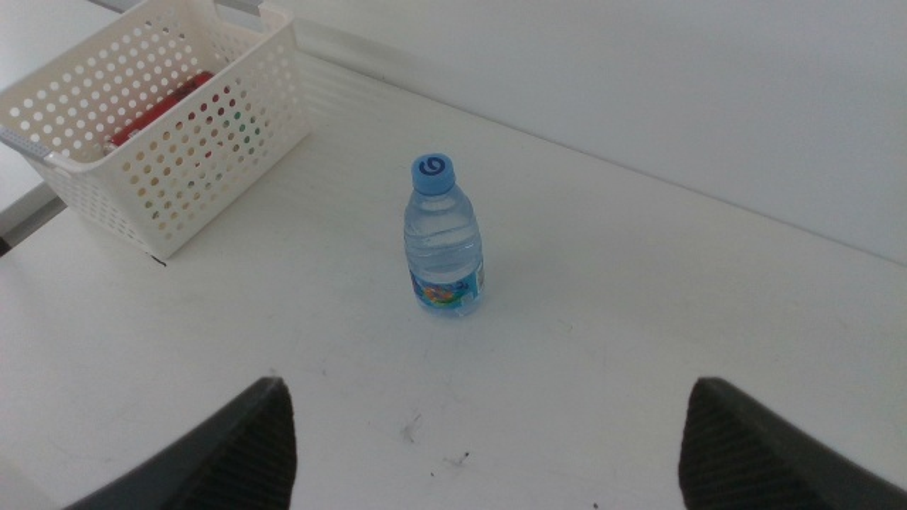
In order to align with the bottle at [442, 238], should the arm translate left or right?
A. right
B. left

B

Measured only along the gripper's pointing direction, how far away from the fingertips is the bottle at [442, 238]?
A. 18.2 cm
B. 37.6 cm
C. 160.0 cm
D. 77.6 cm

B

